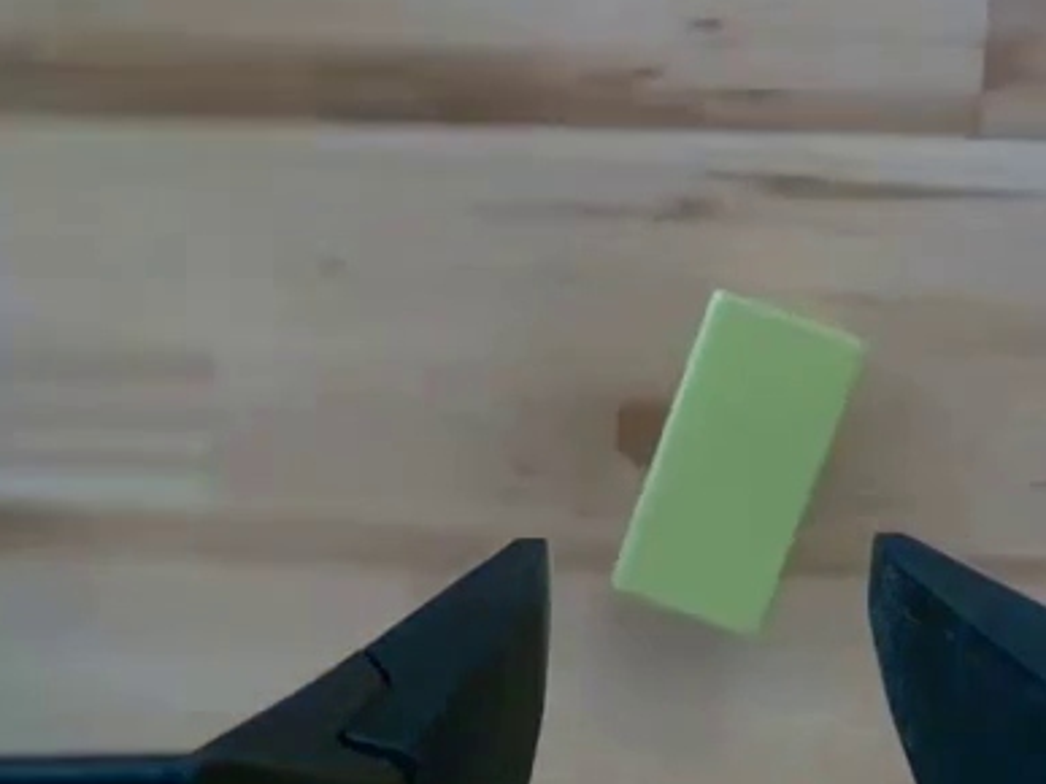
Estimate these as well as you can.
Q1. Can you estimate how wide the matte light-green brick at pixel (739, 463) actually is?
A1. about 3.0 centimetres

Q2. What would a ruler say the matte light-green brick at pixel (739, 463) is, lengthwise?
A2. about 6.1 centimetres

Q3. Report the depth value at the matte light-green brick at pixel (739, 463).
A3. about 16.6 centimetres

